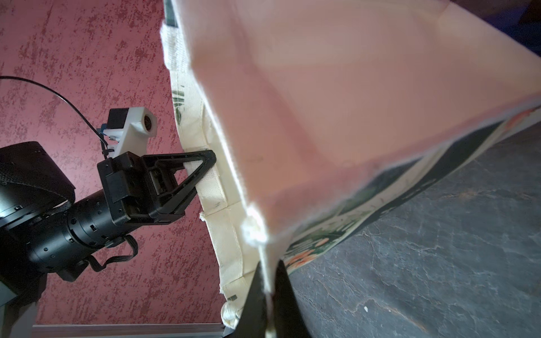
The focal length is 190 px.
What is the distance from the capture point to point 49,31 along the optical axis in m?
0.387

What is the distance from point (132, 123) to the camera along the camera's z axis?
0.234 metres

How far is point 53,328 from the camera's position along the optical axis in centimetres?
48.8

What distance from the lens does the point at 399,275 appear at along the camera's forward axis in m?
0.280

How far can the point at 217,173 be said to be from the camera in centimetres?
23.7

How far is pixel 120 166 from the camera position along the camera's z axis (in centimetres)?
19.1

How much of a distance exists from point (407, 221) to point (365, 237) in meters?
0.075

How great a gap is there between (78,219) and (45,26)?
45.0 cm

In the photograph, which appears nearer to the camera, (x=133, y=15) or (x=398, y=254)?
(x=398, y=254)

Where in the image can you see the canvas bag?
(322,117)

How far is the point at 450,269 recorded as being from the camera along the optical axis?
0.237 meters

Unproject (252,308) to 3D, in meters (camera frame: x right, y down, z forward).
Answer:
(-0.005, 0.046, 0.066)

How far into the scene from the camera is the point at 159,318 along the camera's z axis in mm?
599

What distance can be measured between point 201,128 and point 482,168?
1.181 feet

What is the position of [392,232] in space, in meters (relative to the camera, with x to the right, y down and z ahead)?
(0.202, 0.101, 0.306)

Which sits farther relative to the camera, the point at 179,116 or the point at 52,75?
the point at 52,75

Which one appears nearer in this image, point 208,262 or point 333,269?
point 333,269

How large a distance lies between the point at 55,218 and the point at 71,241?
1.19 inches
